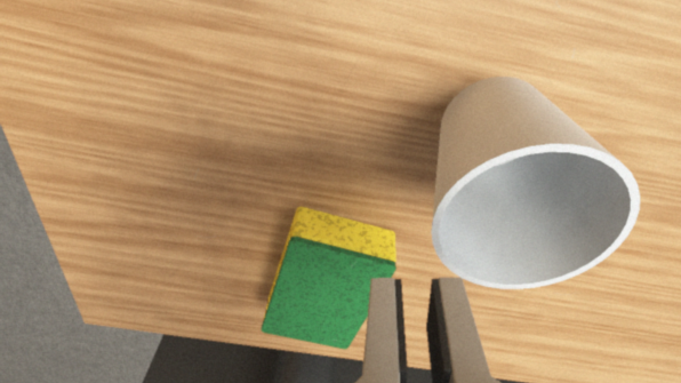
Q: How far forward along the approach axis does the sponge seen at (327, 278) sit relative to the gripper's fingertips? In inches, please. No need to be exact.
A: The sponge seen at (327, 278): 4 in.
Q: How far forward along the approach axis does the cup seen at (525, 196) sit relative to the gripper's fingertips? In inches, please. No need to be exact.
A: The cup seen at (525, 196): 4 in.
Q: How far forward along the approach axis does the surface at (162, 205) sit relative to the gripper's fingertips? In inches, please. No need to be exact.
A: The surface at (162, 205): 5 in.
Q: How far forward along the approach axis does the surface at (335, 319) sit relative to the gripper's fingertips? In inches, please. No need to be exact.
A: The surface at (335, 319): 4 in.
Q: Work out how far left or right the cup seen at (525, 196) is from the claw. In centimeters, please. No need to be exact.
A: 7 cm to the right.
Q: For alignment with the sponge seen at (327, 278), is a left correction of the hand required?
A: yes
